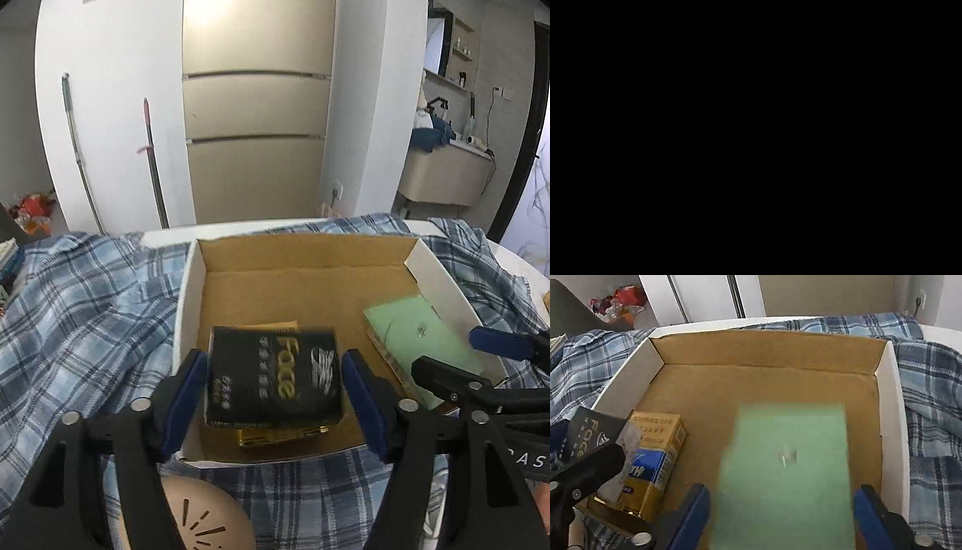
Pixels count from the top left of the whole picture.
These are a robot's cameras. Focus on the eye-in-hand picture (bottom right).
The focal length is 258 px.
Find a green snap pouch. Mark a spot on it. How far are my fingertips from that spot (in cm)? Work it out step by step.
Where the fingertips would meet: pixel (782, 492), depth ≈ 12.9 cm
Green snap pouch: pixel (786, 482), depth ≈ 13.0 cm
Forward = object depth − fingertip depth = 13.0 − 12.9 = 0.1 cm
Right of the fingertips ≈ 0.2 cm
Down from the fingertips ≈ -0.5 cm
Straight-line distance = √(forward² + right² + down²) = √(0.1² + 0.2² + (-0.5)²) = 0.5 cm
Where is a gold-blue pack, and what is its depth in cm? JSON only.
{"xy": [651, 460], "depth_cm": 17.0}
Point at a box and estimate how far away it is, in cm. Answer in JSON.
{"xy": [896, 410], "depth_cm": 15.5}
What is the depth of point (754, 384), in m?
0.23
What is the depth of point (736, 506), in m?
0.12
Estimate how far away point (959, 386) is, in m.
0.18
